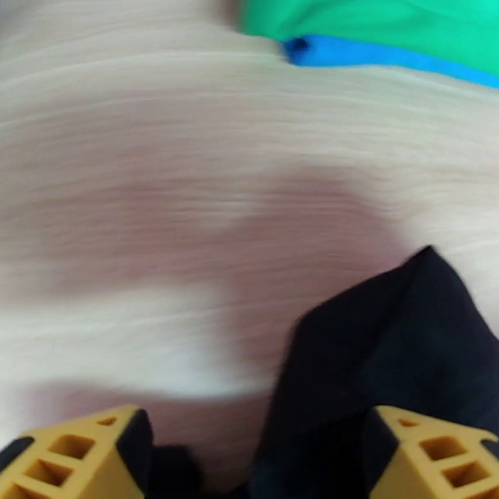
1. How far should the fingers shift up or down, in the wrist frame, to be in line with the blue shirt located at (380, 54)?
In the gripper's frame, the blue shirt located at (380, 54) sits relative to its pointing line, up or down, at 11.2 cm up.
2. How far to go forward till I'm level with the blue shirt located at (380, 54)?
The along-axis distance from the fingertips to the blue shirt located at (380, 54) works out to 13.1 cm.
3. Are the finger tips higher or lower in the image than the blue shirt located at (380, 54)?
The finger tips are lower in the image.
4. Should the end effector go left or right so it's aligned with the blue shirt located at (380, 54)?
To grasp the blue shirt located at (380, 54), the jaws have to slide right.
